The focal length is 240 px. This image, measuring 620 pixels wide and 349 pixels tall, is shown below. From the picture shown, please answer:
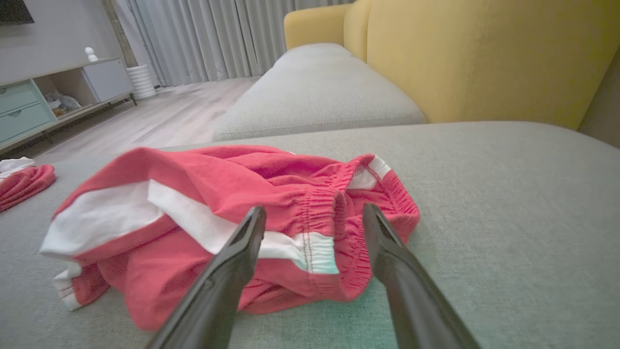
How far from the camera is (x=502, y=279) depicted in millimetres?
157

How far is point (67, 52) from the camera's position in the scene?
7.136 feet

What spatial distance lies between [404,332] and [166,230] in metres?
0.154

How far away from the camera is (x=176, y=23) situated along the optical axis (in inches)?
123.73

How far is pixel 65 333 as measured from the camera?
0.157 metres

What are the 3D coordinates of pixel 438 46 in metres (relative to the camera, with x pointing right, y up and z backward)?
(0.302, 0.346, -0.551)

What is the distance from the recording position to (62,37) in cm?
212.5

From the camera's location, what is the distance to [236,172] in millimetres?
165

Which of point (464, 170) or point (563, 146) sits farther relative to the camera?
point (563, 146)

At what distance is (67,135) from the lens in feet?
6.622

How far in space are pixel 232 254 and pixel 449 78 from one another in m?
0.616

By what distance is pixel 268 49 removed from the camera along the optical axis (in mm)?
3320

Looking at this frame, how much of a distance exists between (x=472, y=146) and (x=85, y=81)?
3.008 m

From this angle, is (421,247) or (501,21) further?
(501,21)

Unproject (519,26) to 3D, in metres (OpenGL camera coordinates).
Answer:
(0.372, 0.298, -0.402)

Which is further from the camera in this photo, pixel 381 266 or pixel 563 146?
pixel 563 146

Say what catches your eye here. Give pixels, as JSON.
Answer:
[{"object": "low cabinet", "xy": [48, 96]}]

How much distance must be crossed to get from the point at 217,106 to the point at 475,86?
86.41 inches
